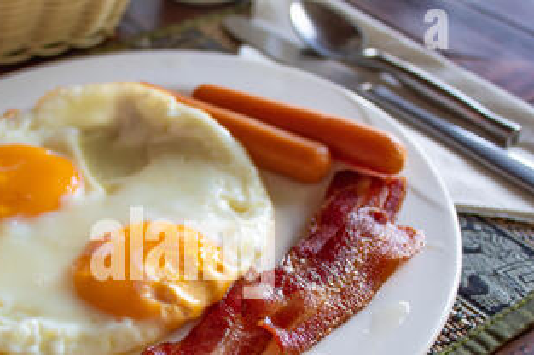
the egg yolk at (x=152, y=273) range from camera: 348 mm
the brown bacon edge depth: 346 mm
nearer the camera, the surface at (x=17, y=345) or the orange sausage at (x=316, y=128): the surface at (x=17, y=345)
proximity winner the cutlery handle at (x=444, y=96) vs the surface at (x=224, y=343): the surface at (x=224, y=343)
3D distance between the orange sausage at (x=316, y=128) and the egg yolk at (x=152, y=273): 105 mm
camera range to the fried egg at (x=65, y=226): 373 mm
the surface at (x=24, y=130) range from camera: 406 mm
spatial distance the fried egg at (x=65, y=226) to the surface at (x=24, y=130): 56 mm
